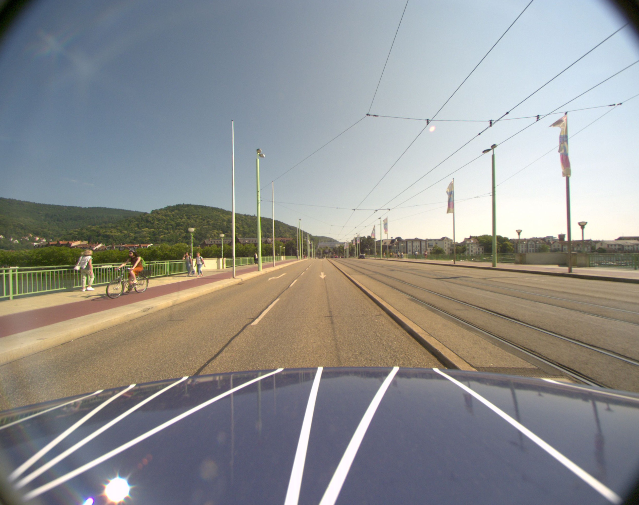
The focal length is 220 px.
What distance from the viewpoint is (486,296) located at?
7.89 m

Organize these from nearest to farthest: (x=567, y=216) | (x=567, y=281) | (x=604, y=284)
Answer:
(x=604, y=284)
(x=567, y=281)
(x=567, y=216)

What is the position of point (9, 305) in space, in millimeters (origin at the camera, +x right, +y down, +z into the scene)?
(-9976, 1616, 7195)

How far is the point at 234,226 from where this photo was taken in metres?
14.0

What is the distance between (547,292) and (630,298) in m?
2.01

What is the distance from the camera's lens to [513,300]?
7.10 m

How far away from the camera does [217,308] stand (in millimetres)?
7452

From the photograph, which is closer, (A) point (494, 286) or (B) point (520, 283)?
(A) point (494, 286)

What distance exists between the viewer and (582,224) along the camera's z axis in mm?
17062

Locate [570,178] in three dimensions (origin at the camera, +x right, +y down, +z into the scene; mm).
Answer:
(15282, -4692, 13742)

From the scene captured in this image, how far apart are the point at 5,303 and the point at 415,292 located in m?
13.9

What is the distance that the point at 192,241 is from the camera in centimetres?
1747

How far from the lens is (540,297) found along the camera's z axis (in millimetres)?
7495

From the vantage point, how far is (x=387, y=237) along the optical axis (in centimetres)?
5220

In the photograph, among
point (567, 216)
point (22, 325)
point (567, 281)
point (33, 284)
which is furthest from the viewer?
point (567, 216)

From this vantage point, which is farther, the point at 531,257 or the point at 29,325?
the point at 531,257

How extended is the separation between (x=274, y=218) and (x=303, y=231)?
1523 inches

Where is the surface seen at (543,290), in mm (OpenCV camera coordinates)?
(9140, 1462, 9217)

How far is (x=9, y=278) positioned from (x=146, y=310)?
510 centimetres

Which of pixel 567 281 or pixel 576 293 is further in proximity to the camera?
pixel 567 281

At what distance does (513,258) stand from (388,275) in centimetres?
1733

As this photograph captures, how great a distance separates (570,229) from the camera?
45.3ft

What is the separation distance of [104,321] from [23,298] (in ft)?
17.2
